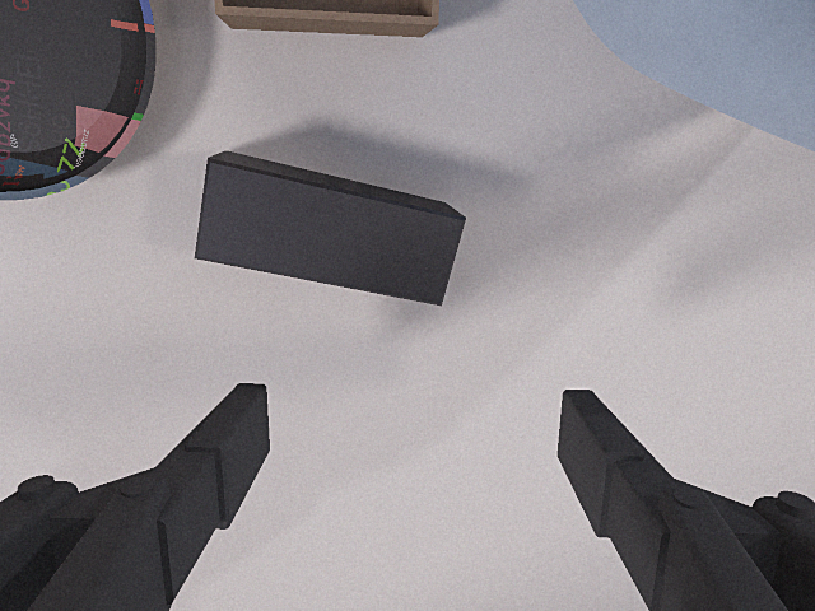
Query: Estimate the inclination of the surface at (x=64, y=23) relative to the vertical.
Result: 90°
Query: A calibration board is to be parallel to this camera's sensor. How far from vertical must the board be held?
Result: 69°
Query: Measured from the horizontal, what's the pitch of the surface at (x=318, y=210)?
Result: 0°
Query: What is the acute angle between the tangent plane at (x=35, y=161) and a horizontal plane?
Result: 37°
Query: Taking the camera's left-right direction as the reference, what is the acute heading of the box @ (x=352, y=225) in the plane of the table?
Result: 14°
